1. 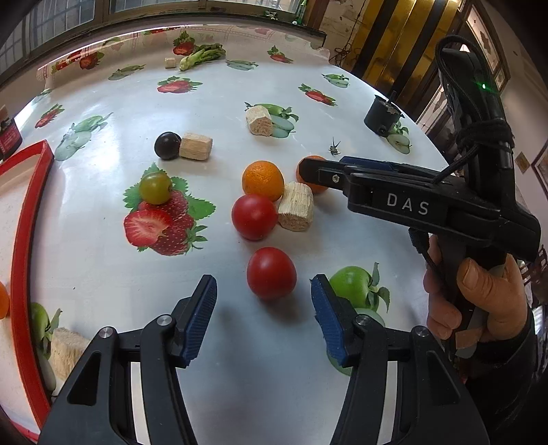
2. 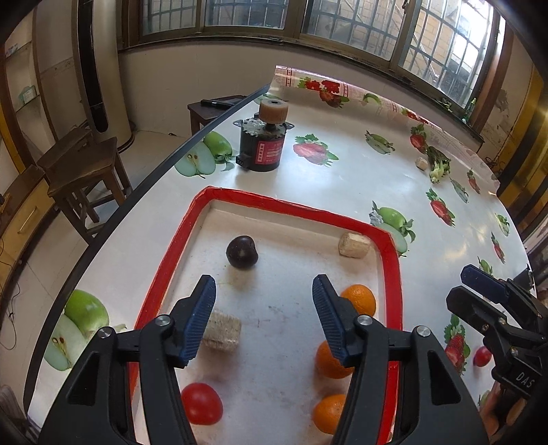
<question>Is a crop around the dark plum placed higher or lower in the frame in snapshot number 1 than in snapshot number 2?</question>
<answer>Higher.</answer>
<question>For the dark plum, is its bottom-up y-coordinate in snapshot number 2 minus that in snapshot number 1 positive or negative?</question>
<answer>Negative.</answer>
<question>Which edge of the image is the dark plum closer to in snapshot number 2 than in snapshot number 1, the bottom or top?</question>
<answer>Bottom.</answer>
